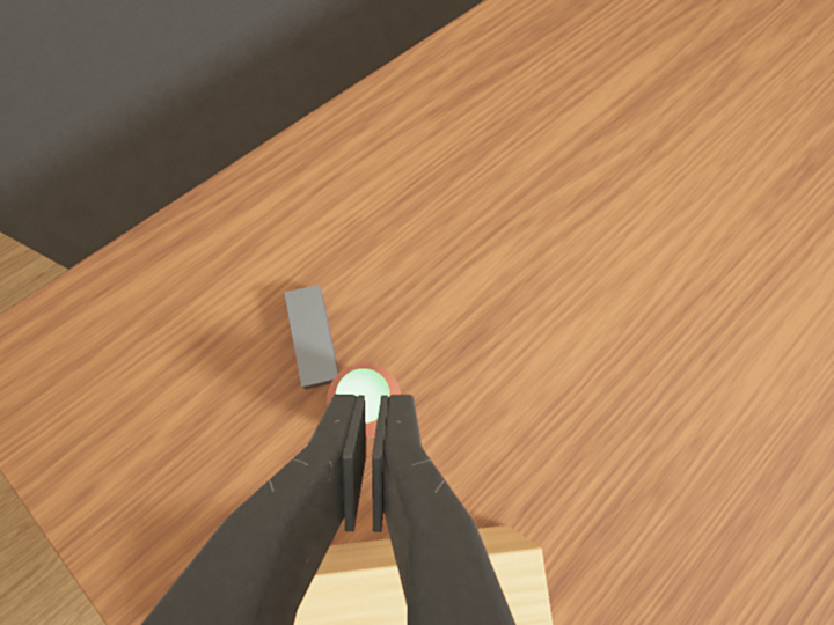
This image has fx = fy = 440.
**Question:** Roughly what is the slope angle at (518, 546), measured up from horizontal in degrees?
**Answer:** 88

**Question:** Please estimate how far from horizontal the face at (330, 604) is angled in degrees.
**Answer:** 0

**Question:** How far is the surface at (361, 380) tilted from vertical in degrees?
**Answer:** 90

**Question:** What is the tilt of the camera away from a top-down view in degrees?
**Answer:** 17

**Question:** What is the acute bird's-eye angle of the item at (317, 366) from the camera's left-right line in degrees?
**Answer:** 76

